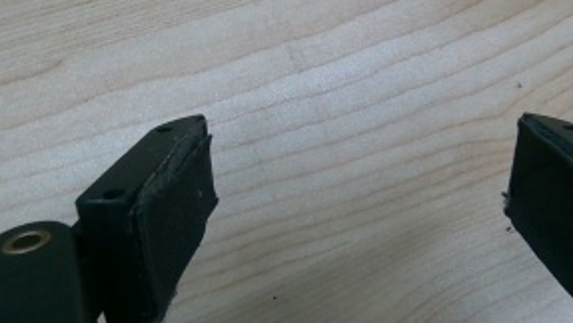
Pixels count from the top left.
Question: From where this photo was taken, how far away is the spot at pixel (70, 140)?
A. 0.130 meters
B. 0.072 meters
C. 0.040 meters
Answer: A

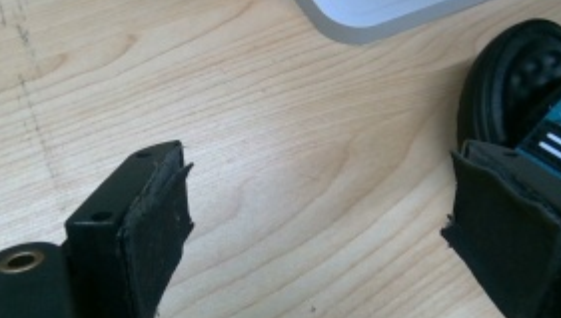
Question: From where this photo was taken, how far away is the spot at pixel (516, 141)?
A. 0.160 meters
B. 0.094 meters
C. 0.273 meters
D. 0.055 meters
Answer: A

